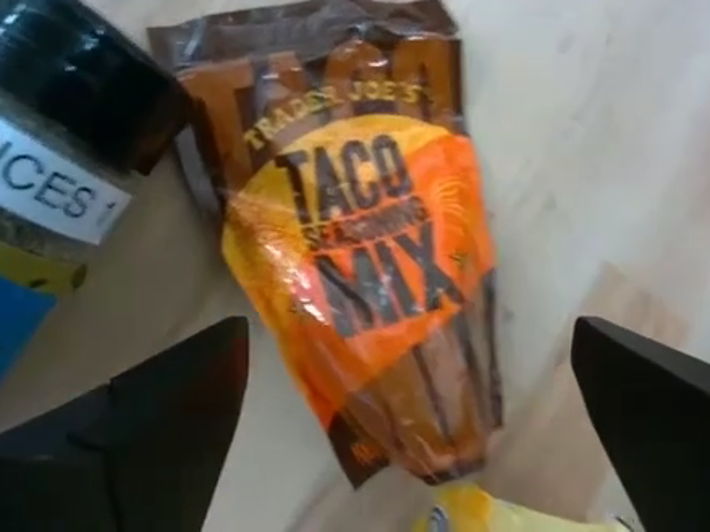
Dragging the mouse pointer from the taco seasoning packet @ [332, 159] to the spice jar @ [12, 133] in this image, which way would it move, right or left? Left.
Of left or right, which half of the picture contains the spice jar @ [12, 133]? Left.
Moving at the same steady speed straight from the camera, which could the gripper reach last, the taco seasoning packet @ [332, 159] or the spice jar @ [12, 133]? The taco seasoning packet.
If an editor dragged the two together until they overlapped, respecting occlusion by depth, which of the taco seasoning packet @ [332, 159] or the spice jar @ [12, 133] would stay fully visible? The spice jar.
